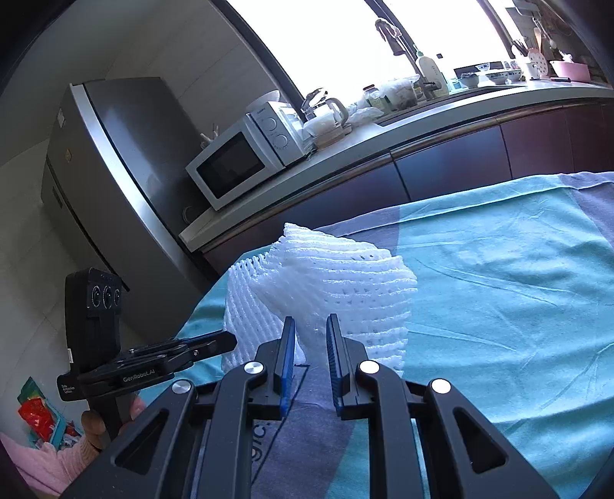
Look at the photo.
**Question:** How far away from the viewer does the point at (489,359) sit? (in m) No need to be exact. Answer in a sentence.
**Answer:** Measured from the camera, the point at (489,359) is 0.12 metres away.

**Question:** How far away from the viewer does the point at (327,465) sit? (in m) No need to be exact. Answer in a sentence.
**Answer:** Measured from the camera, the point at (327,465) is 0.12 metres away.

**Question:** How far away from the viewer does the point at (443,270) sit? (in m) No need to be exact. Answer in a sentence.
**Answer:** Measured from the camera, the point at (443,270) is 0.20 metres away.

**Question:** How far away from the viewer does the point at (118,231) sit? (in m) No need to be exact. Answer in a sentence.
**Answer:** Measured from the camera, the point at (118,231) is 0.71 metres away.

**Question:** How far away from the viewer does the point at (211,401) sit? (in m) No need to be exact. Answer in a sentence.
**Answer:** Measured from the camera, the point at (211,401) is 0.07 metres away.

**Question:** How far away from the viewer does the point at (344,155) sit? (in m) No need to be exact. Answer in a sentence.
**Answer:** Measured from the camera, the point at (344,155) is 0.54 metres away.

